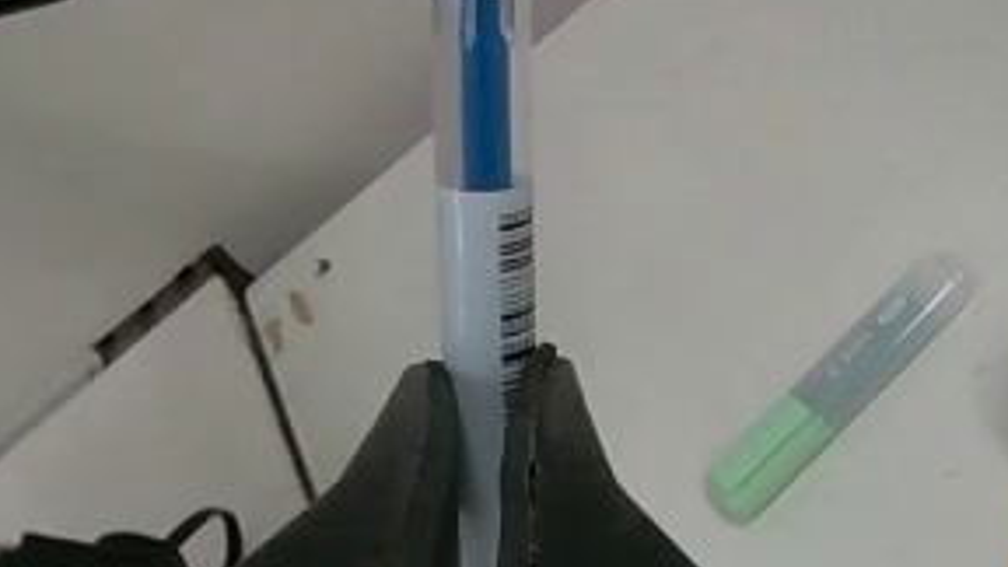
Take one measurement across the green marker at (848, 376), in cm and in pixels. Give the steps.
True size ≈ 12.3 cm
Edges: (718, 508), (965, 260)
Apparent size = √((965 - 718)² + (508 - 260)²) = 350 px
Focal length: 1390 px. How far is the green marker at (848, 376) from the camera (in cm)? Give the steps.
Depth = focal length · true size / apparent size = 1390 · 12.3 / 350 = 48.8 cm
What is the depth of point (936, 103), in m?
0.55
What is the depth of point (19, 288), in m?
0.74
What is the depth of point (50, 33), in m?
0.67
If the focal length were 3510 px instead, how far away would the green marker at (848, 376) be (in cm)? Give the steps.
Depth = focal length · true size / apparent size = 3510 · 12.3 / 350 = 123.4 cm
